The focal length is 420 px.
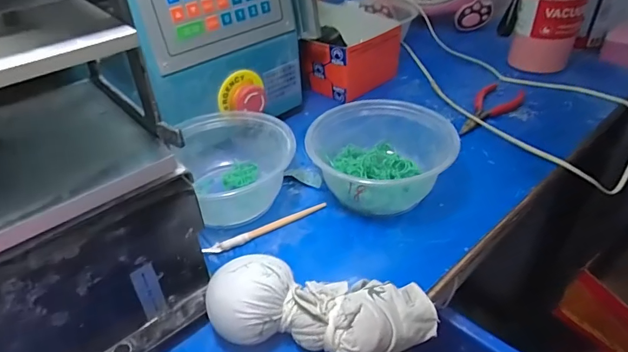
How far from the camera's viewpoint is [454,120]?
506 mm

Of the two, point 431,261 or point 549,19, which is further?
point 549,19

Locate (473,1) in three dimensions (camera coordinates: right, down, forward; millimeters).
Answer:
(264, -290, 705)

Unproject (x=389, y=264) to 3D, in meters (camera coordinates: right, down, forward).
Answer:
(0.062, 0.074, 0.355)

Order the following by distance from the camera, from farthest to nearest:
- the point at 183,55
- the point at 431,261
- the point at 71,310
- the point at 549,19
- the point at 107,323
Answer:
the point at 549,19 → the point at 183,55 → the point at 431,261 → the point at 107,323 → the point at 71,310

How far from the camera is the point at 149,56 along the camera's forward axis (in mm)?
377

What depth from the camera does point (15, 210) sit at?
0.653ft

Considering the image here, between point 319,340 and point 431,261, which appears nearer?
point 319,340

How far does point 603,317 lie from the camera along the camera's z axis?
0.55m

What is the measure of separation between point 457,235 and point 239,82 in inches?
10.53

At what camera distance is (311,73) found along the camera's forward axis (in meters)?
0.57

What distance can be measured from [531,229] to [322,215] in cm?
64.8

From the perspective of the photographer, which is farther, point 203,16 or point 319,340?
point 203,16

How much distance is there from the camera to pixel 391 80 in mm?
613

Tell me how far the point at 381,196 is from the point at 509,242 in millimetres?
704

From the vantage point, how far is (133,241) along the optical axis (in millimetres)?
252

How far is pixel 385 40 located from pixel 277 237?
12.38 inches

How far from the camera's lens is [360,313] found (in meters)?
0.27

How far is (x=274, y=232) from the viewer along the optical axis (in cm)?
38.3

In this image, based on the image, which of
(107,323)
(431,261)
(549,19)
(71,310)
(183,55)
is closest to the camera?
(71,310)

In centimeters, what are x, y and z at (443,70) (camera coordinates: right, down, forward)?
(18.9, -15.4, 62.1)

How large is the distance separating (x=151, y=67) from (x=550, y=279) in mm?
868

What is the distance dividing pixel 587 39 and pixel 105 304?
69.7 cm
